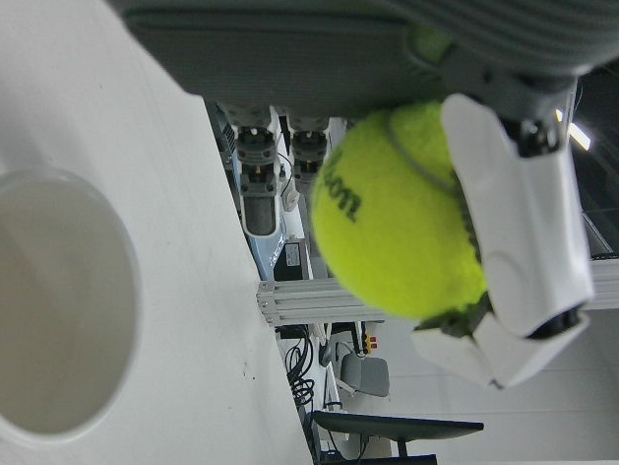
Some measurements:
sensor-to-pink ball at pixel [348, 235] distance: not in the image
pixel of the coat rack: not in the image
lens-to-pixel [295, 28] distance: 3 in
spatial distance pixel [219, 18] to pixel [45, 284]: 7 in
